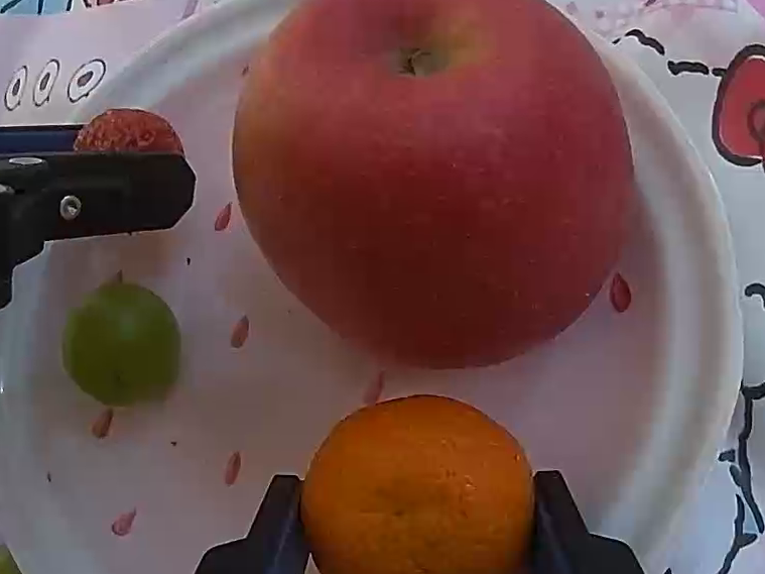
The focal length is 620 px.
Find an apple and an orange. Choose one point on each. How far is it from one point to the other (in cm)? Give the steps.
Apple: at (431, 147), depth ≈ 9.0 cm
Orange: at (415, 498), depth ≈ 9.7 cm
Gap across the image ≈ 5.4 cm
Depth gap = 9.7 - 9.0 = 0.7 cm
Straight-line distance = √(gap across the image² + depth gap²) = √(5.4² + 0.7²) = 5.4 cm
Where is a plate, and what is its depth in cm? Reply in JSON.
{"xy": [622, 403], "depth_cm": 12.7}
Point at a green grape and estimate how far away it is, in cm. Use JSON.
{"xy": [124, 343], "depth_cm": 14.1}
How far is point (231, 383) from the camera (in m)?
0.159
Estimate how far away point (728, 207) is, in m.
0.130
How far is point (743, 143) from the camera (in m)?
0.130
